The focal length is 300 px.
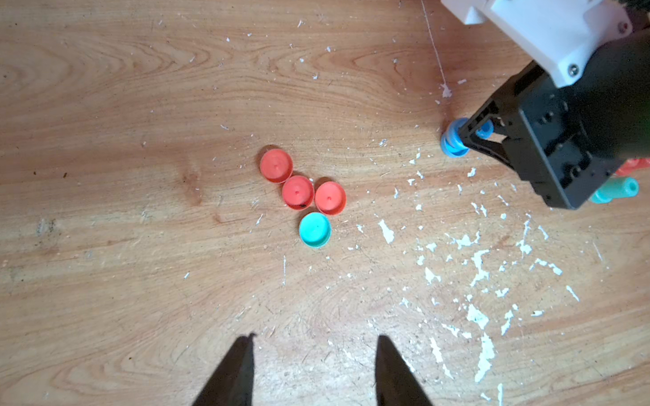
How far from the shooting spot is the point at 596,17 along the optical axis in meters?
0.153

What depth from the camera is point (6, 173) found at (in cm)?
20.1

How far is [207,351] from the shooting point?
0.229 m

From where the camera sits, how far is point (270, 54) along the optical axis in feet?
0.816

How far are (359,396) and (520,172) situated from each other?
199mm

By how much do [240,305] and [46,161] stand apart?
0.174 m

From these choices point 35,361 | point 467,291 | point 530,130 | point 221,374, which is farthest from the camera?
point 467,291

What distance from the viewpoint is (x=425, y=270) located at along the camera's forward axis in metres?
0.274

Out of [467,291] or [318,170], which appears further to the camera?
[467,291]

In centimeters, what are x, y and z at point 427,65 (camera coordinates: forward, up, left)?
(28.4, 12.3, -9.7)

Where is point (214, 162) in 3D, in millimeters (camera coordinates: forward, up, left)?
(235, 31, 89)

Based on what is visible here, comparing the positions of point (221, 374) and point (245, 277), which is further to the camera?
point (245, 277)

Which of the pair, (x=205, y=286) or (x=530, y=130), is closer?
(x=530, y=130)

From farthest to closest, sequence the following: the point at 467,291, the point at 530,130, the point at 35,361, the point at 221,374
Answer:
the point at 467,291, the point at 35,361, the point at 530,130, the point at 221,374

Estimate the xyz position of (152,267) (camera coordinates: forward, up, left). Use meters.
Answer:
(0.222, -0.044, 0.130)

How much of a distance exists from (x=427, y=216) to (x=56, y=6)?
34.1cm

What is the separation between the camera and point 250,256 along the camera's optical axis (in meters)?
0.239

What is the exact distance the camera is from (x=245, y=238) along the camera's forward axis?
23.9 cm

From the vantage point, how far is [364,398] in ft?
0.840

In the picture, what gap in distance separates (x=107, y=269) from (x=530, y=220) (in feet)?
1.207

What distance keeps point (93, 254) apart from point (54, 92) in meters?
0.117

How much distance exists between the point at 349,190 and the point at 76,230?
21.0 centimetres

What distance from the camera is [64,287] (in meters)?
0.208
